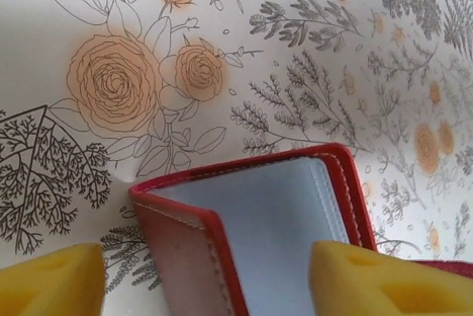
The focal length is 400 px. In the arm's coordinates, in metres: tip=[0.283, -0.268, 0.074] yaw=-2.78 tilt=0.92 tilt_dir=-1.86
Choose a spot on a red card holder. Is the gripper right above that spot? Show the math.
Red card holder: at (187, 236)
Spot straight below the gripper: (208, 259)
Gap right in the image ≈ 0.004 m
Gap up in the image ≈ 0.004 m
Image right, in the arm's axes = (cos(yaw), sin(yaw)) = (cos(-2.78), sin(-2.78)) = (-0.935, -0.354)
Image up, in the arm's axes = (-sin(yaw), cos(yaw)) = (0.354, -0.935)
Move = gap right × image right + gap up × image up = 0.004 × (-0.935, -0.354) + 0.004 × (0.354, -0.935) = (-0.002, -0.005) m
Goal = tip + move = (0.283, -0.268) + (-0.002, -0.005) = (0.281, -0.273) m
Distance to move = √((-0.002)² + (-0.005)²) = 0.005 m
Lined up (within 0.02 m)? 0.005 < 0.02, so yes
